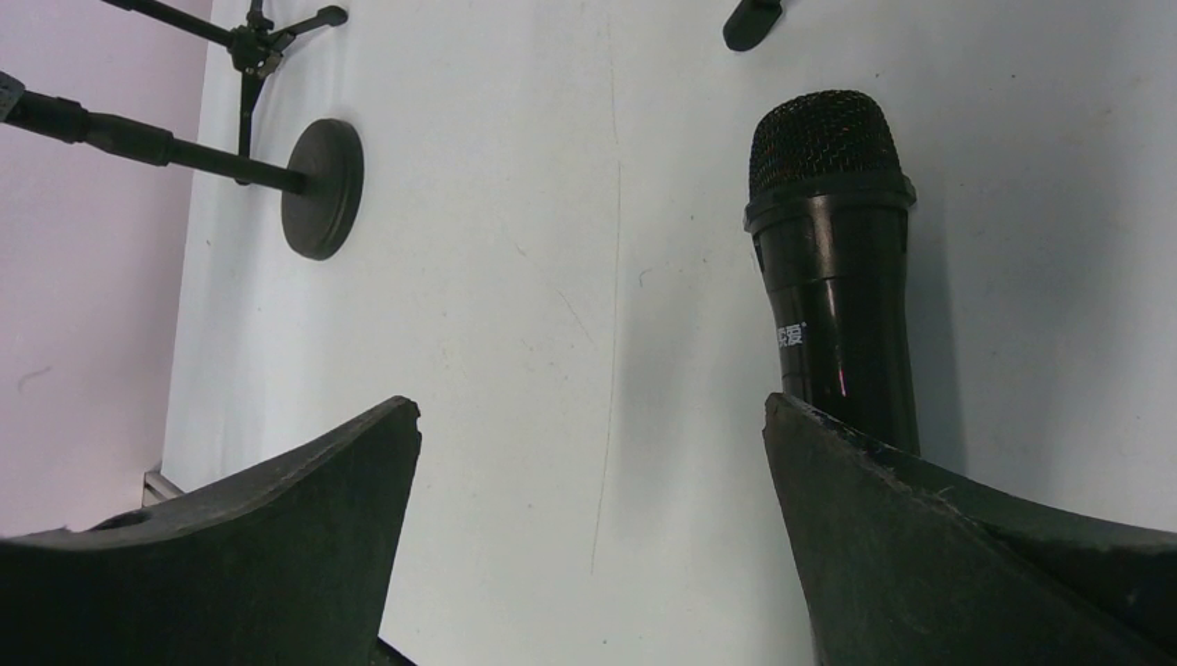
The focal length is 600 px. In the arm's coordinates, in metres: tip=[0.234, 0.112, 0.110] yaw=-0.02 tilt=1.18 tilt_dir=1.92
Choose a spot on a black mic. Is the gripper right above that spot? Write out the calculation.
Black mic: at (832, 190)
Where the gripper would land: (766, 411)
Error right in the picture ≈ 0.045 m
Error up in the picture ≈ 0.059 m
Picture right, in the arm's axes = (cos(yaw), sin(yaw)) = (cos(-0.02), sin(-0.02)) = (1.000, -0.020)
Picture up, in the arm's axes = (-sin(yaw), cos(yaw)) = (0.020, 1.000)
Move = error right × picture right + error up × picture up = 0.045 × (1.000, -0.020) + 0.059 × (0.020, 1.000) = (0.046, 0.058) m
Target = tip + move = (0.234, 0.112) + (0.046, 0.058) = (0.280, 0.170) m
Length of the move = √(0.046² + 0.058²) = 0.074 m
Lined up (within 0.02 m)? 0.074 ≥ 0.02, so no
